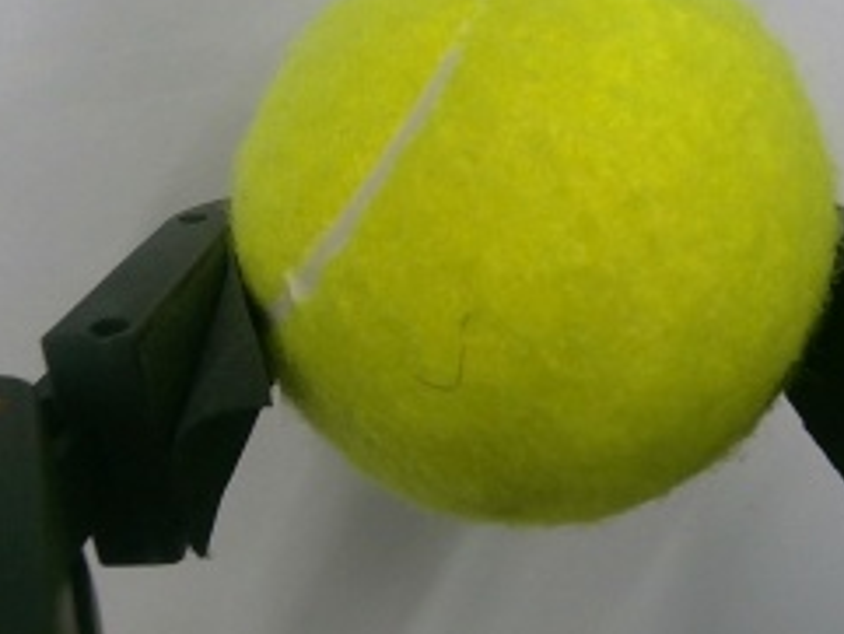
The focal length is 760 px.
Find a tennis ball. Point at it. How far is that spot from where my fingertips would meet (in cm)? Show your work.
Where the fingertips would meet: at (520, 261), depth ≈ 10.8 cm
Tennis ball: at (534, 215), depth ≈ 6.5 cm
Ahead = object depth − fingertip depth = 6.5 − 10.8 = -4.3 cm
Right of the fingertips ≈ -0.1 cm
Down from the fingertips ≈ -0.2 cm
Straight-line distance = √(ahead² + right² + down²) = √((-4.3)² + (-0.1)² + (-0.2)²) = 4.3 cm
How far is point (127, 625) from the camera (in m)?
0.148
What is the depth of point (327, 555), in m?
0.151
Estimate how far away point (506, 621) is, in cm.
15.6
